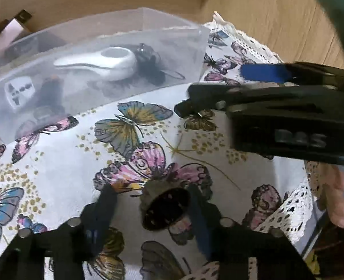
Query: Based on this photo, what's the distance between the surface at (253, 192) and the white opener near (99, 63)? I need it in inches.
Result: 6.8 in
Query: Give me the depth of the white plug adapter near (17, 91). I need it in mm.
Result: 104 mm
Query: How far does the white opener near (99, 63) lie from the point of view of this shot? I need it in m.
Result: 0.137 m
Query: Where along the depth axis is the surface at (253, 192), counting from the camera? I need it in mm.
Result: 131 mm
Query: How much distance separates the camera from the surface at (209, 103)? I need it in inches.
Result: 4.6 in
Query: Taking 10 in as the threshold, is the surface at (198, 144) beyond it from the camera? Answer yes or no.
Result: no
